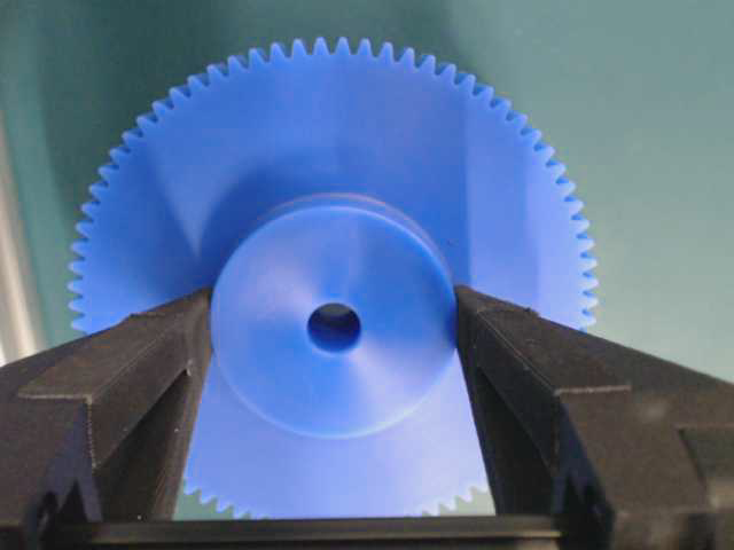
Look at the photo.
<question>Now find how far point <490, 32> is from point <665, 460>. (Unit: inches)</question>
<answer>Around 5.8 inches, point to point.</answer>
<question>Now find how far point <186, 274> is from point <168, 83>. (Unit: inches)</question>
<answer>Around 2.6 inches, point to point.</answer>
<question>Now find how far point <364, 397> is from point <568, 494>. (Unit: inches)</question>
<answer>Around 2.9 inches, point to point.</answer>
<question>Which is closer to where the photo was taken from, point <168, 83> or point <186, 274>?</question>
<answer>Pretty sure it's point <186, 274>.</answer>
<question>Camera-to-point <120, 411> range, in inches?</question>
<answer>The depth is 4.3 inches.</answer>
